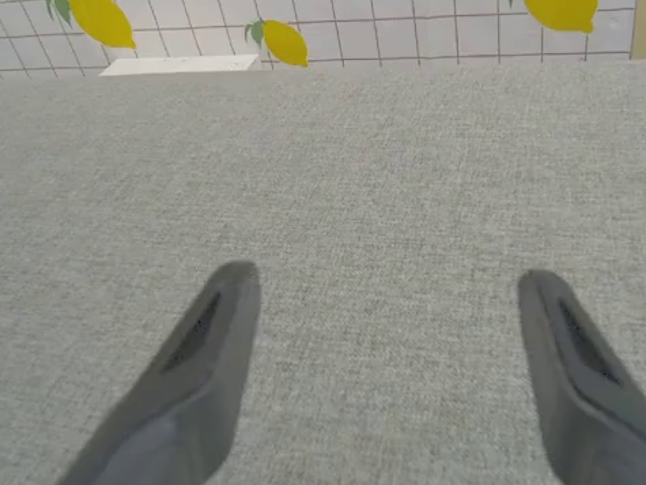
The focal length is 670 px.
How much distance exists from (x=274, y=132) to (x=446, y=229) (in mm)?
95

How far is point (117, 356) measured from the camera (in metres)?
0.178

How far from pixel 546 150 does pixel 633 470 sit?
16.4 centimetres

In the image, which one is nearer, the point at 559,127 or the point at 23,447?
the point at 23,447

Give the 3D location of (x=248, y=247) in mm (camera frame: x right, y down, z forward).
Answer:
(-22, 1, 204)

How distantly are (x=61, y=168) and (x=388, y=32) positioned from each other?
24.46 inches

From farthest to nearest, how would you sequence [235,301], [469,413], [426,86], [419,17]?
[419,17], [426,86], [469,413], [235,301]

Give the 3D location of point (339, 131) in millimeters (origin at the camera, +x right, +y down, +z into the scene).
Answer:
(7, -42, 253)

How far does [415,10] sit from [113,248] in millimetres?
656

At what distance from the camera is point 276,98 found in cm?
28.8

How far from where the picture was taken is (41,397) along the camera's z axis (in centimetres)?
17.2

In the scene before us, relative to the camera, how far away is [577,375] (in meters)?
0.083

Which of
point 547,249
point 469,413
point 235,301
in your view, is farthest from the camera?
point 547,249

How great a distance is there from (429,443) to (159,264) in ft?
0.337

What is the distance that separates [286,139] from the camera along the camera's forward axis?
0.256 m

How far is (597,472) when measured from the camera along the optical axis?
2.95 inches

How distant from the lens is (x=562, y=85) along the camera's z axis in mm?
257

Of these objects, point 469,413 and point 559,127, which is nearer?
point 469,413

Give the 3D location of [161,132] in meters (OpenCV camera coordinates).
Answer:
(-0.066, -0.045, 0.277)

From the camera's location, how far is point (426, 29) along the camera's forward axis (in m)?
0.798

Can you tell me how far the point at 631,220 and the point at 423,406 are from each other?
8.5 cm

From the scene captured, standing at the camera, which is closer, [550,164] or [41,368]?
[41,368]

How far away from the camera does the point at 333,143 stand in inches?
9.69
